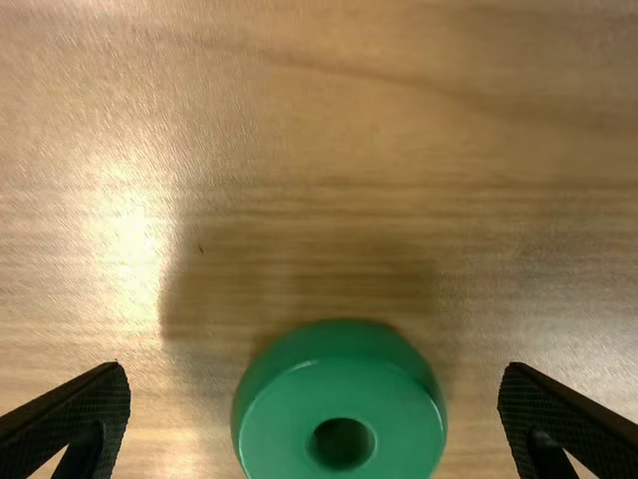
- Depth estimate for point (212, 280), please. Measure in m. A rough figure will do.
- 0.11 metres.
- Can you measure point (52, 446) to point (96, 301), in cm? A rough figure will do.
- 5 centimetres.
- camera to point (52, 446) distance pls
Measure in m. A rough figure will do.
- 0.07 metres.
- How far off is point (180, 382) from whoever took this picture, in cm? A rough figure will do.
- 12 centimetres.
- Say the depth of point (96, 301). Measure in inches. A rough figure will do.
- 4 inches.
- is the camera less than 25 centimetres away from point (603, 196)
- Yes.
